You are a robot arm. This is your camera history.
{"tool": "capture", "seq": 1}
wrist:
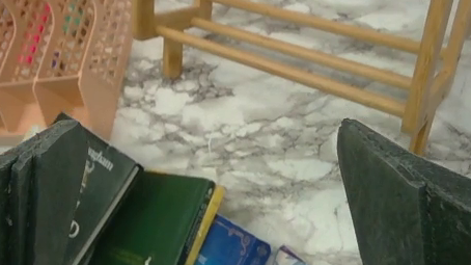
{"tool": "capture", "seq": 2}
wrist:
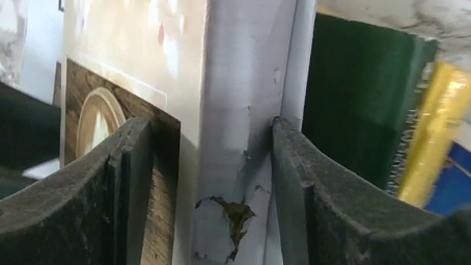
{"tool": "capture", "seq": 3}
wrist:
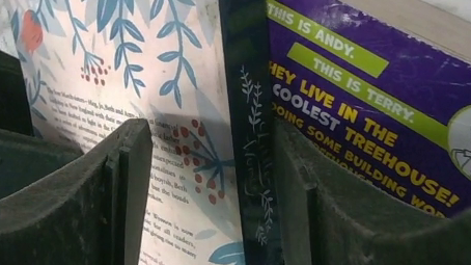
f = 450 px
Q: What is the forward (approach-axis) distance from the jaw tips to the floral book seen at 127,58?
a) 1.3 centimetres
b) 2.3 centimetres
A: b)
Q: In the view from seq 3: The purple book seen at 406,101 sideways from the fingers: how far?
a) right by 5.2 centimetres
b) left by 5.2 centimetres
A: a)
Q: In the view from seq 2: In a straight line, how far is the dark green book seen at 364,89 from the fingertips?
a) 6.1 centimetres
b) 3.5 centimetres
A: a)
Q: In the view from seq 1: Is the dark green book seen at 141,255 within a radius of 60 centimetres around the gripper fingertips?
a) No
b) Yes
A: b)
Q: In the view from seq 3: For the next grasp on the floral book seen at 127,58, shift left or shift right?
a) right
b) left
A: b)
